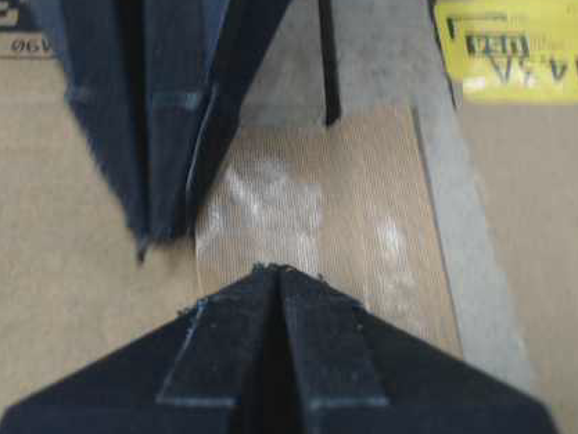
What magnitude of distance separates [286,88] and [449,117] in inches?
1.38

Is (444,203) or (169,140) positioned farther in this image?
(444,203)

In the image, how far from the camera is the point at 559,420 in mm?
158

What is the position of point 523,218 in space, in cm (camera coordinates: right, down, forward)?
(4.7, 0.0, 18.2)

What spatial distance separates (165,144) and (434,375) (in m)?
0.072

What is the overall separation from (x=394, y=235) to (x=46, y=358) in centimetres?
6.9

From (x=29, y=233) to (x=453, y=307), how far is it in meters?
0.083

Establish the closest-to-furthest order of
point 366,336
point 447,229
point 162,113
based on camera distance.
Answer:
point 366,336, point 162,113, point 447,229

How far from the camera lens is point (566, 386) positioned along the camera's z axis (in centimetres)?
16.2

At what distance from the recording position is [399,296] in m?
0.167

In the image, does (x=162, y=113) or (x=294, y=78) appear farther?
(x=294, y=78)

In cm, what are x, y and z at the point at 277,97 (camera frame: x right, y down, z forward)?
(-0.2, -2.5, 19.0)

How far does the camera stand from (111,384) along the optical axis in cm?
10.0

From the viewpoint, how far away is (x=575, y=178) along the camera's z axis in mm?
189

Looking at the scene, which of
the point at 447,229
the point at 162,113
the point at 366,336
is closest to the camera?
the point at 366,336

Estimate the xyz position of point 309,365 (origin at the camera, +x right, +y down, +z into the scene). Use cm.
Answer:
(0.2, 1.7, 10.4)

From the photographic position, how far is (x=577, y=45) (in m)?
0.210

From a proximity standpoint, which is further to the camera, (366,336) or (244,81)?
(244,81)

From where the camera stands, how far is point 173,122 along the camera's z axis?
15.3cm

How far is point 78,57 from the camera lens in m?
0.151

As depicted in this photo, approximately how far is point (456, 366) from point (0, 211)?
0.107m

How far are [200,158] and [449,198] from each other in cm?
5.3

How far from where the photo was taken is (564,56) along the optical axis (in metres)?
0.207
